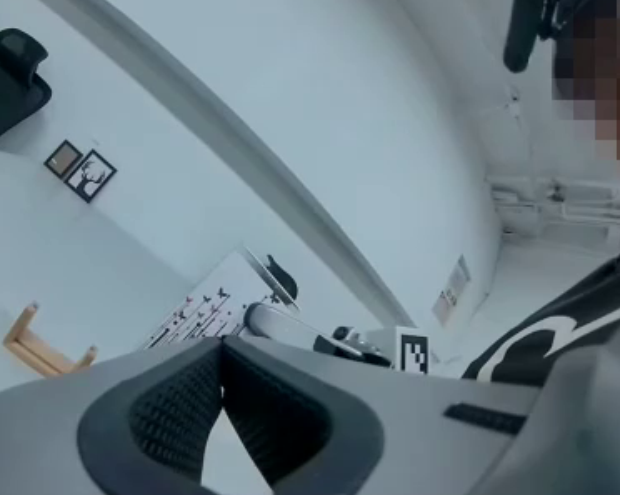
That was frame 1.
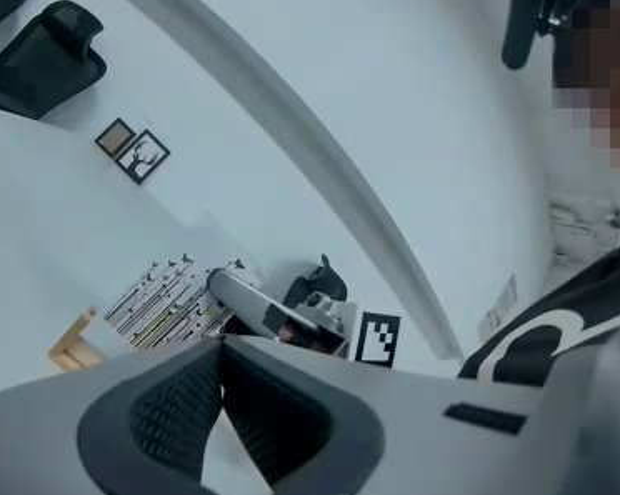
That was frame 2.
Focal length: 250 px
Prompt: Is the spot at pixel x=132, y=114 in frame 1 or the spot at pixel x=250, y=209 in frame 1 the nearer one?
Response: spot at pixel x=132, y=114 in frame 1

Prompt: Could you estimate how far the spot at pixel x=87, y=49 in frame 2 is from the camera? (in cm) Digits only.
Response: 48.7

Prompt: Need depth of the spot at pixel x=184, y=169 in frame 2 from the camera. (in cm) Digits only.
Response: 89.6

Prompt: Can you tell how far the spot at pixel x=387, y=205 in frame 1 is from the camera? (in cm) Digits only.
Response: 143.8

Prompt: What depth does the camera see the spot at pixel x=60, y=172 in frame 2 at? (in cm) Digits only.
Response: 36.0

